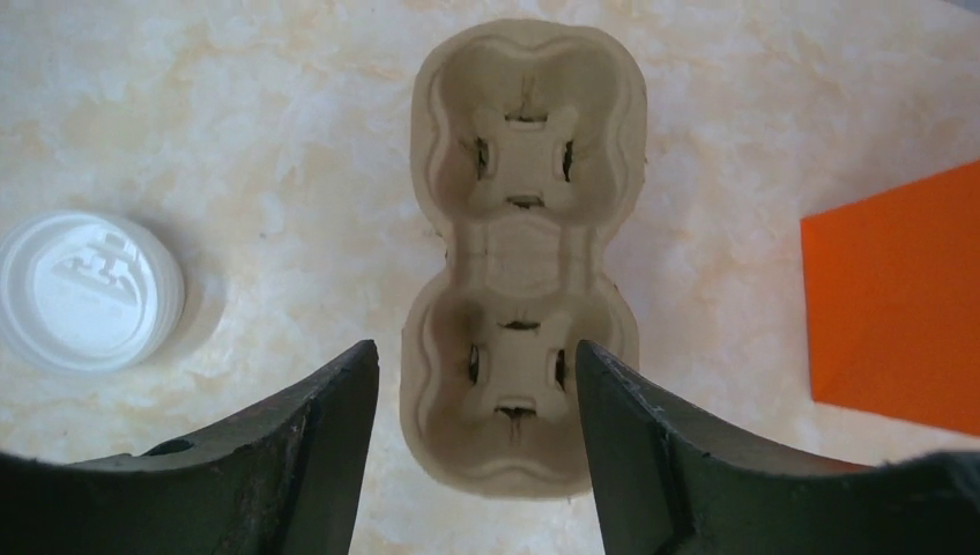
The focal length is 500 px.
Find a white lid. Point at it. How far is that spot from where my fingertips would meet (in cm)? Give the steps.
Where the fingertips would meet: at (477, 350), depth ≈ 14.9 cm
White lid: at (90, 272), depth ≈ 27.8 cm
Forward = object depth − fingertip depth = 27.8 − 14.9 = 12.9 cm
Right of the fingertips ≈ -22.1 cm
Down from the fingertips ≈ -2.5 cm
Total distance = √(forward² + right² + down²) = √(12.9² + (-22.1)² + (-2.5)²) = 25.7 cm
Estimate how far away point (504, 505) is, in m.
0.294
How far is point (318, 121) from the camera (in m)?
0.309
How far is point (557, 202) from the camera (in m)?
0.265
